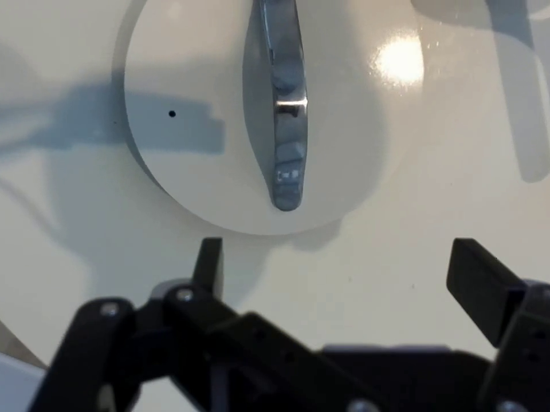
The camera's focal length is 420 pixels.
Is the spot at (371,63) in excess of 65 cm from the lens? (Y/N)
N
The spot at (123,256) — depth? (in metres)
about 0.332 m
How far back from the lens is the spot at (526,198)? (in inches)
about 14.6 in
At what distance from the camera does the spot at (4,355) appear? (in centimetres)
about 118.8 cm
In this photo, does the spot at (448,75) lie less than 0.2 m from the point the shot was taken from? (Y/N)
N
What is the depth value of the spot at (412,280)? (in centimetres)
about 38.9 cm
